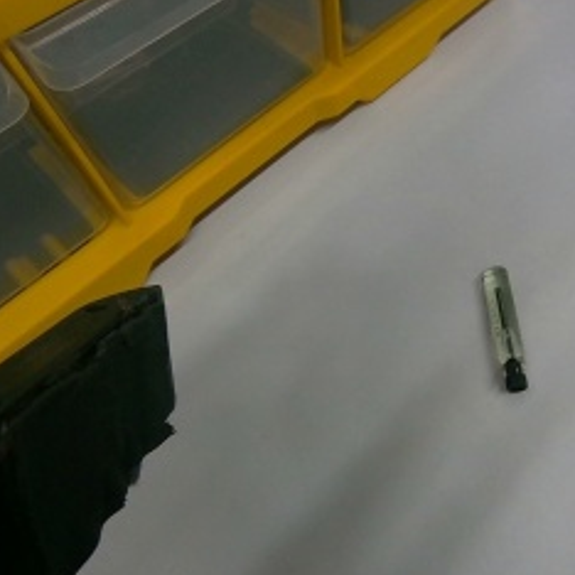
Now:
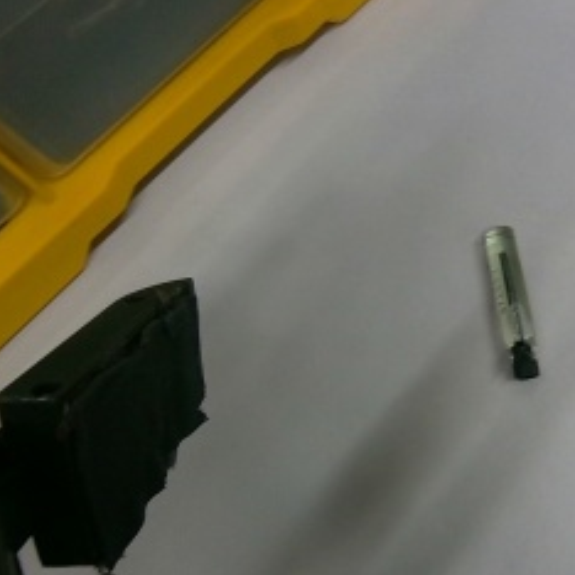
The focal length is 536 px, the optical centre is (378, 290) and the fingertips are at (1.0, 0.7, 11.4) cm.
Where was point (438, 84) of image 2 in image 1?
[447, 153]
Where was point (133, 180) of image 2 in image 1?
[195, 213]
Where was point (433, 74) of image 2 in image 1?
[444, 146]
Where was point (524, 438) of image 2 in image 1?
[514, 442]
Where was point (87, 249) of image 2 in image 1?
[149, 268]
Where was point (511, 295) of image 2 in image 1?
[505, 321]
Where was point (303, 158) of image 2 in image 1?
[333, 206]
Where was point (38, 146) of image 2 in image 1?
[123, 180]
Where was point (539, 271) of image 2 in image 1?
[527, 304]
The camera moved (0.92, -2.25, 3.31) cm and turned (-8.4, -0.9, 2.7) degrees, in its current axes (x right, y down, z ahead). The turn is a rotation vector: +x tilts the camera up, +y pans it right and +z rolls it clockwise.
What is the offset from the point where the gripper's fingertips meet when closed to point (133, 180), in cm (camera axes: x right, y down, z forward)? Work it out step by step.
Same point in image 1: (195, 213)
Lens distortion: small
With the camera's turn undone = (195, 213) rotated by (8.4, 0.9, -2.7) degrees = (193, 140)
Parallax in x = 193 - 133 = 60 px
Pixels from centre = 193 - 378 = -185 px
Depth = (focal length * move right - pixels from centre * move ahead) / parallax = (536 * 0.92 - (-185) * 3.31) / 60 = (493.12 - (-612.35)) / 60 = 1105.47 / 60 = 18.4 cm
Right of the camera = (x - centre x) * depth / focal length = (133 - 378) * 18.4 / 536 = -8.4 cm
Down from the camera = (y - centre y) * depth / focal length = (180 - 290) * 18.4 / 536 = -3.8 cm
Offset = (right, down, depth) - fingertips = (-8.4, -3.8, 18.4) - (1.0, 0.7, 11.4) = (-9.4, -4.5, 7.0) cm
Would the fingertips close on that exact spot? no
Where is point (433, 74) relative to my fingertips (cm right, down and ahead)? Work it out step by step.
Same point in image 1: (444, 146)
Lens distortion: small
With the camera's turn undone = (444, 146) rotated by (8.4, 0.9, -2.7) degrees = (447, 54)
Parallax in y = 54 - 74 = -20 px
Pixels from centre = 54 - 290 = -236 px
Depth = (focal length * move down - pixels from centre * move ahead) / parallax = (536 * (-2.25) - (-236) * 3.31) / (-20) = (-1206 - (-781.16)) / (-20) = -424.84 / (-20) = 21.2 cm
Right of the camera = (x - centre x) * depth / focal length = (433 - 378) * 21.2 / 536 = 2.2 cm
Down from the camera = (y - centre y) * depth / focal length = (74 - 290) * 21.2 / 536 = -8.5 cm
Offset = (right, down, depth) - fingertips = (2.2, -8.5, 21.2) - (1.0, 0.7, 11.4) = (1.2, -9.2, 9.8) cm
Would the fingertips close on that exact spot? no
